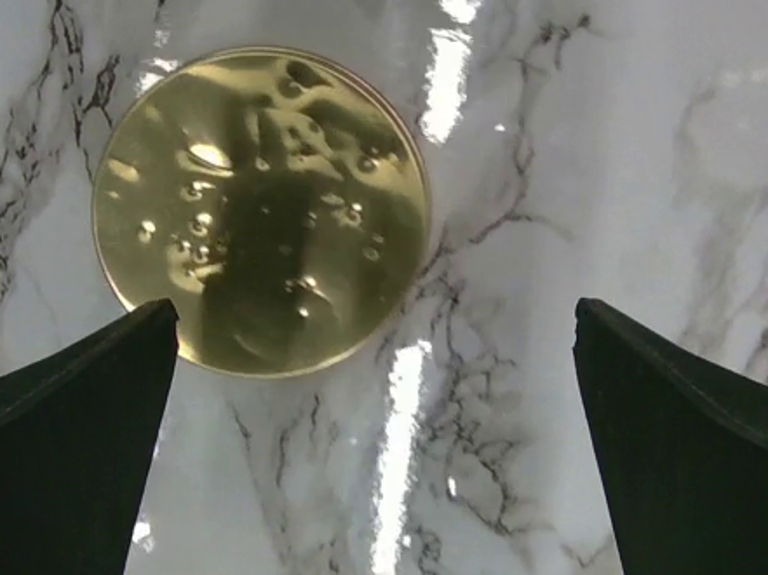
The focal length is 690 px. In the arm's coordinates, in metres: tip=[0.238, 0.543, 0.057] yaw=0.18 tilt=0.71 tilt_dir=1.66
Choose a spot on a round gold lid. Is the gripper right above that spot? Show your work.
Round gold lid: pixel (260, 201)
Spot straight below the gripper: (369, 288)
Offset right in the image ≈ -0.026 m
Offset up in the image ≈ 0.022 m
Image right, in the arm's axes = (cos(yaw), sin(yaw)) = (cos(0.18), sin(0.18)) = (0.984, 0.179)
Image up, in the arm's axes = (-sin(yaw), cos(yaw)) = (-0.179, 0.984)
Move = offset right · image right + offset up · image up = -0.026 · (0.984, 0.179) + 0.022 · (-0.179, 0.984) = (-0.030, 0.017) m
Target = tip + move = (0.238, 0.543) + (-0.030, 0.017) = (0.208, 0.560) m
Distance to move = √((-0.030)² + 0.017²) = 0.034 m
Lined up (within 0.02 m)? 0.034 ≥ 0.02, so no
